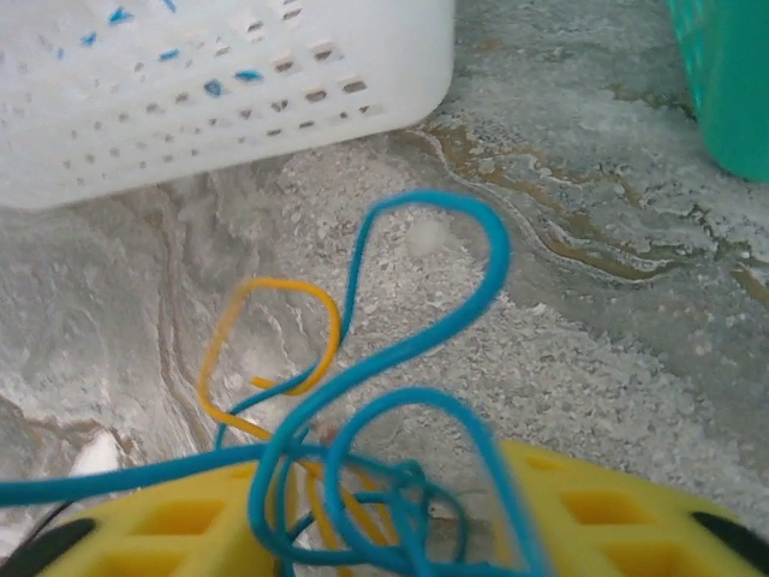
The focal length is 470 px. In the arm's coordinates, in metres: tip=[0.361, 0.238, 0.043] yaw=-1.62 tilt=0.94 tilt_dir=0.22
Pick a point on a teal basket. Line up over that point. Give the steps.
Teal basket: pixel (722, 35)
Going straight down, the gripper lands at: (426, 475)
Gap right in the picture ≈ 0.072 m
Gap up in the picture ≈ 0.067 m
Picture right, in the arm's axes = (cos(yaw), sin(yaw)) = (cos(-1.62), sin(-1.62)) = (-0.049, -0.999)
Picture up, in the arm's axes = (-sin(yaw), cos(yaw)) = (0.999, -0.049)
Move = gap right · picture right + gap up · picture up = 0.072 · (-0.049, -0.999) + 0.067 · (0.999, -0.049) = (0.063, -0.075) m
Target = tip + move = (0.361, 0.238) + (0.063, -0.075) = (0.424, 0.163) m
Distance to move = √(0.063² + (-0.075)²) = 0.098 m
Lined up before moving (within 0.02 m)? 0.098 ≥ 0.02, so no
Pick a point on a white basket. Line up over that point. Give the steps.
White basket: pixel (132, 93)
Going straight down, the gripper lands at: (426, 475)
Gap right in the picture ≈ -0.052 m
Gap up in the picture ≈ 0.085 m
Picture right, in the arm's axes = (cos(yaw), sin(yaw)) = (cos(-1.62), sin(-1.62)) = (-0.049, -0.999)
Picture up, in the arm's axes = (-sin(yaw), cos(yaw)) = (0.999, -0.049)
Move = gap right · picture right + gap up · picture up = -0.052 · (-0.049, -0.999) + 0.085 · (0.999, -0.049) = (0.087, 0.048) m
Target = tip + move = (0.361, 0.238) + (0.087, 0.048) = (0.448, 0.286) m
Distance to move = √(0.087² + 0.048²) = 0.099 m
Lined up before moving (within 0.02 m)? 0.099 ≥ 0.02, so no
